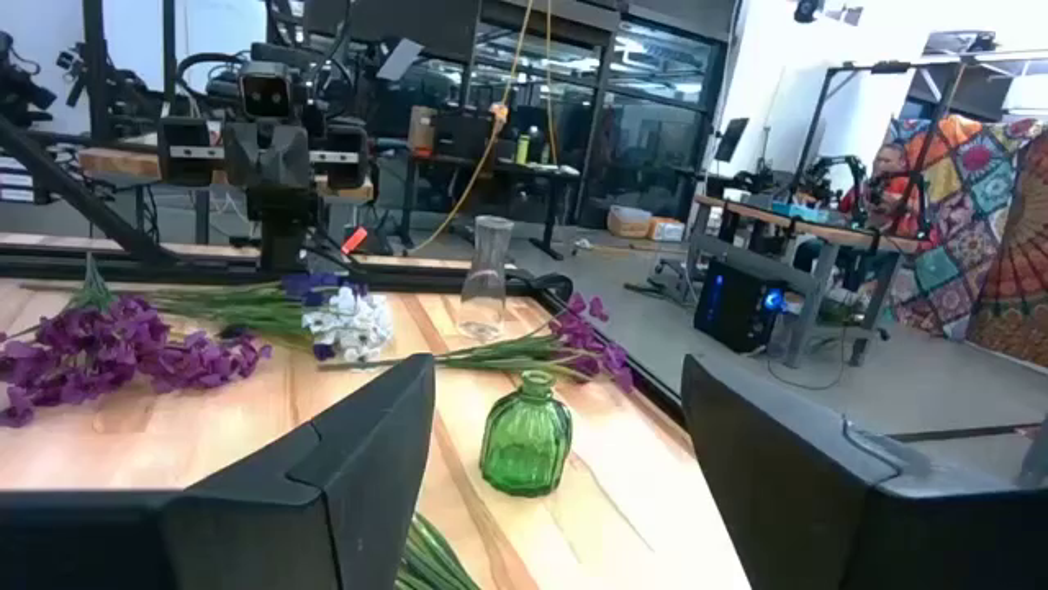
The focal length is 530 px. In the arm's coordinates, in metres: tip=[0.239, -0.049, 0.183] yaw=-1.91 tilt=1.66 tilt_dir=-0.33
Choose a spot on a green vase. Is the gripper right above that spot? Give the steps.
Green vase: at (526, 448)
Where the gripper would land: below the image
Offset right in the image ≈ 0.021 m
Offset up in the image ≈ 0.232 m
Image right, in the arm's axes = (cos(yaw), sin(yaw)) = (cos(-1.91), sin(-1.91)) = (-0.333, -0.943)
Image up, in the arm's axes = (-sin(yaw), cos(yaw)) = (0.943, -0.333)
Move = offset right · image right + offset up · image up = 0.021 · (-0.333, -0.943) + 0.232 · (0.943, -0.333) = (0.212, -0.097) m
New position = tip + move = (0.239, -0.049) + (0.212, -0.097) = (0.451, -0.146) m
Length of the move = √(0.212² + (-0.097)²) = 0.233 m
Lined up (within 0.02 m)? 0.233 ≥ 0.02, so no
